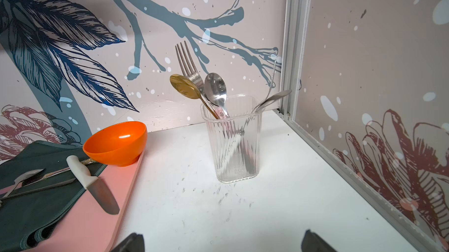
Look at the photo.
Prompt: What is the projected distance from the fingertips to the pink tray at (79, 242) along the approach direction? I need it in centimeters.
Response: 7.9 centimeters.

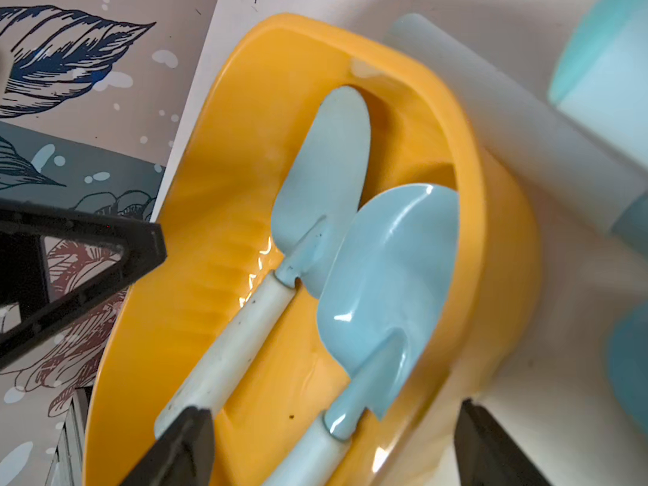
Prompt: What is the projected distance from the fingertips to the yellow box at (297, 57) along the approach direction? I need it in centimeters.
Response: 12.9 centimeters.

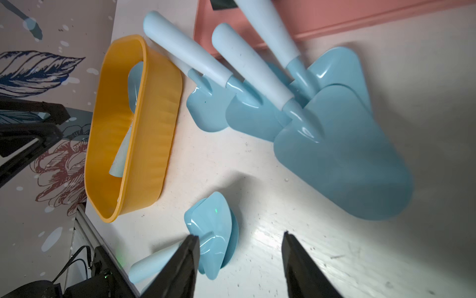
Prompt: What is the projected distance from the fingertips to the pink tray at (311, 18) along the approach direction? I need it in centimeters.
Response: 12.6 centimeters.

